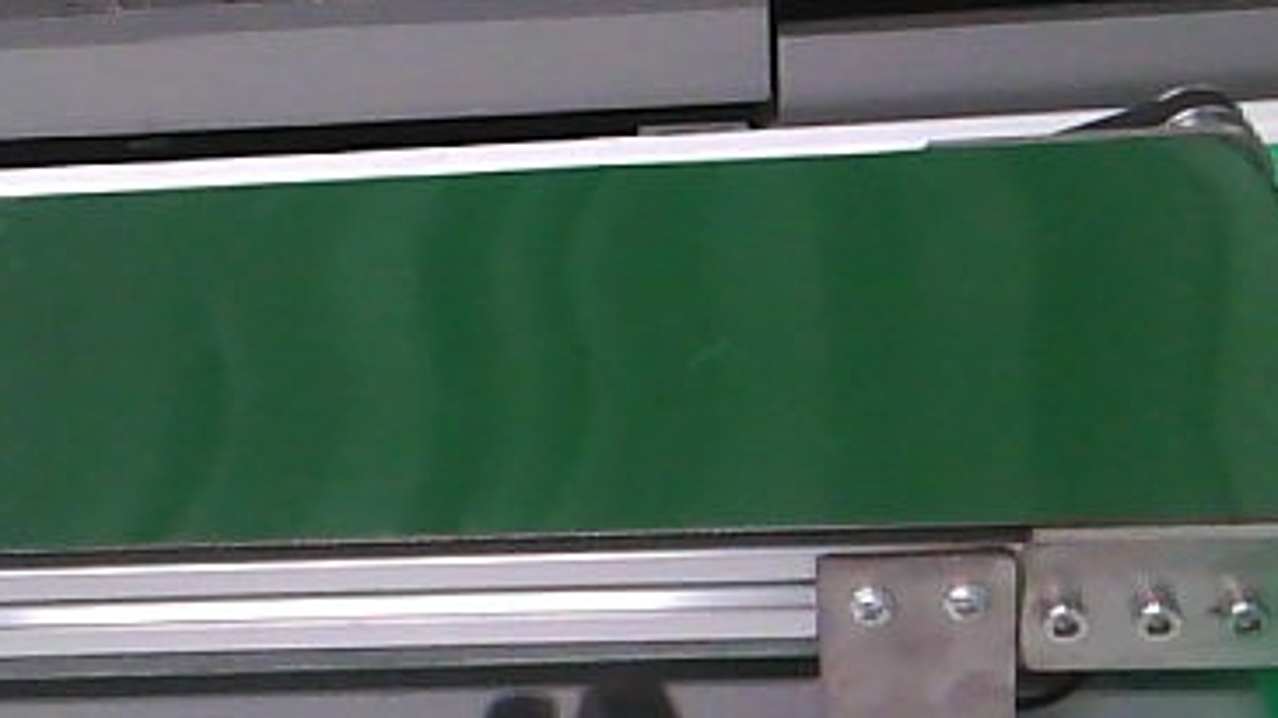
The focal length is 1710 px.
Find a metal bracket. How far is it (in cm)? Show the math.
Location: (915, 625)
Edge pixels: (828, 702), (1013, 702)
Apparent size = 1013 - 828 = 185 px
True size ≈ 3.2 cm
Distance = focal length · true size / apparent size = 1710 · 3.2 / 185 = 29.6 cm
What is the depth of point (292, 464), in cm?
32.1
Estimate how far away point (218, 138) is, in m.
0.608
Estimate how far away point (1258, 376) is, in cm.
31.4
